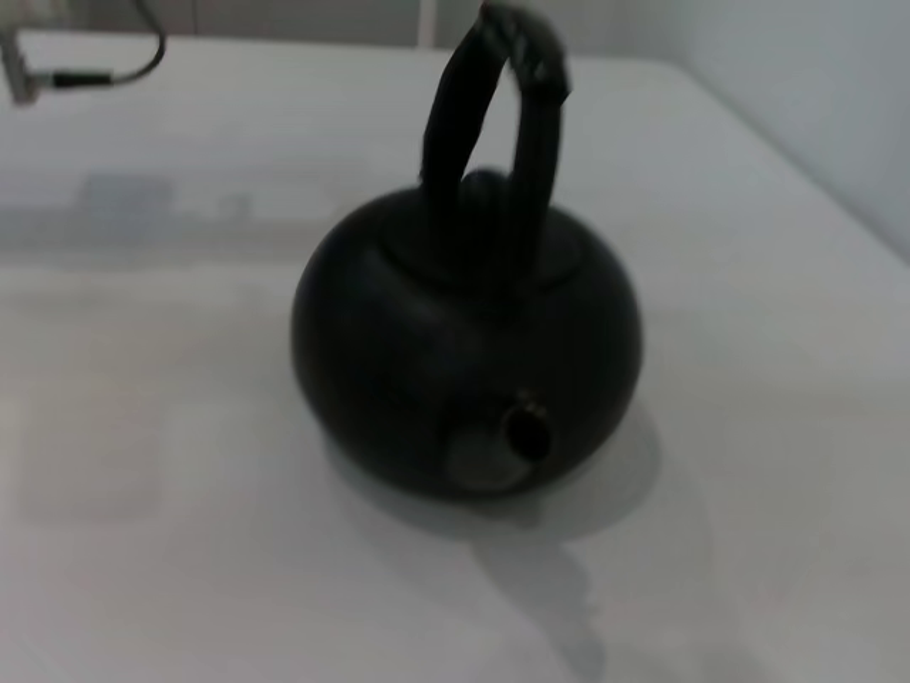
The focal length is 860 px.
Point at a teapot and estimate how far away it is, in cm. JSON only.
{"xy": [462, 357], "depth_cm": 26.6}
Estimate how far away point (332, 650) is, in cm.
26.5
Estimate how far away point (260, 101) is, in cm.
59.2
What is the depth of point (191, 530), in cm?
29.6
